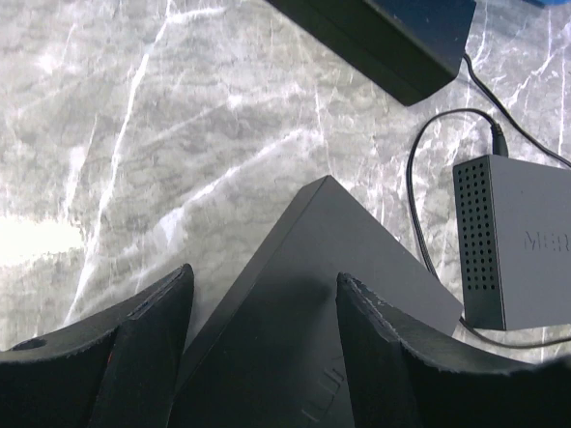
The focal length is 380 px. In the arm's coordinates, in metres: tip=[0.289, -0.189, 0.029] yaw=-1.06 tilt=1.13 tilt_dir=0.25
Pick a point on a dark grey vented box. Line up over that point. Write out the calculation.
Dark grey vented box: at (523, 212)
Spot straight below the gripper: (264, 279)
Error right in the picture ≈ 0.161 m
Error up in the picture ≈ 0.045 m
Picture right, in the arm's axes = (cos(yaw), sin(yaw)) = (cos(-1.06), sin(-1.06)) = (0.489, -0.872)
Picture up, in the arm's axes = (-sin(yaw), cos(yaw)) = (0.872, 0.489)
Move = error right × picture right + error up × picture up = 0.161 × (0.489, -0.872) + 0.045 × (0.872, 0.489) = (0.118, -0.118) m
New position = tip + move = (0.289, -0.189) + (0.118, -0.118) = (0.407, -0.307) m
Length of the move = √(0.118² + (-0.118)²) = 0.167 m
Lined up before moving (within 0.02 m)? 0.167 ≥ 0.02, so no
